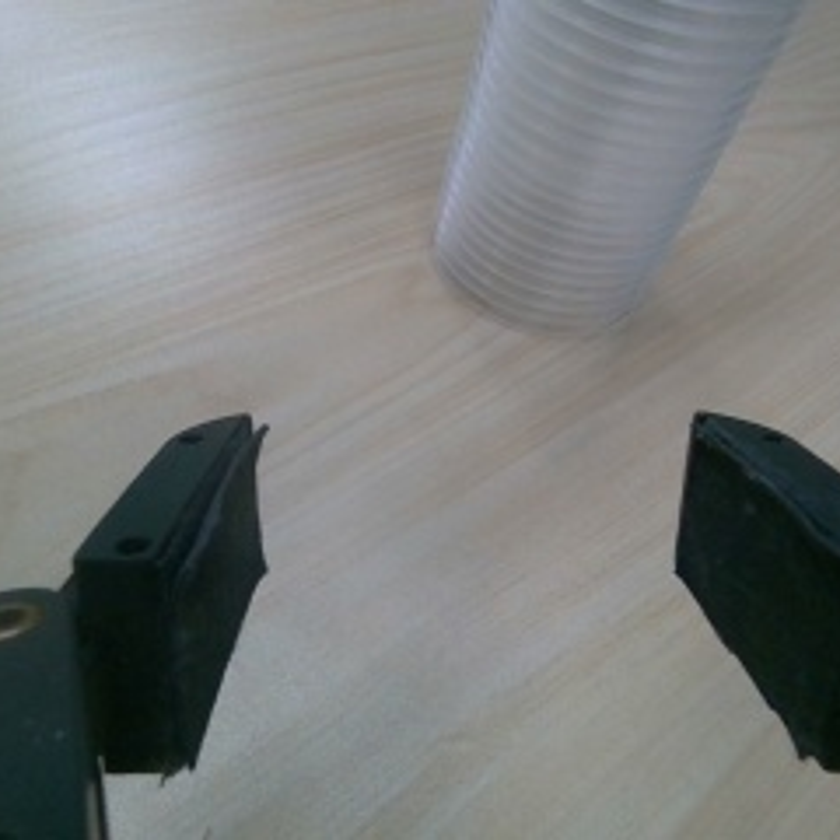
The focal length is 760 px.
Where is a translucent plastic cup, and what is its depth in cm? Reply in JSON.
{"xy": [614, 78], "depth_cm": 16.8}
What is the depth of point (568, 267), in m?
0.206
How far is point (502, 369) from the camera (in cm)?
21.6
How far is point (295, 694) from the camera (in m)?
0.153
